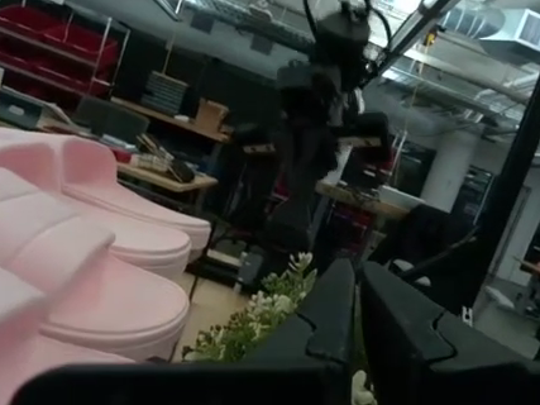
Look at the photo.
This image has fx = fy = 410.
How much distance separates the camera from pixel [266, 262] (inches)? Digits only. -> 30.8
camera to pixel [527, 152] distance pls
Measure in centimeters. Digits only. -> 69.1
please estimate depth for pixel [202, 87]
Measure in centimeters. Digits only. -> 486.9
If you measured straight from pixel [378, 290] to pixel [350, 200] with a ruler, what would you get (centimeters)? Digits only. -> 280.0
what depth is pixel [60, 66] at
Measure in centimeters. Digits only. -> 514.4
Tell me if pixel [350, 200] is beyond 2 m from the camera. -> yes
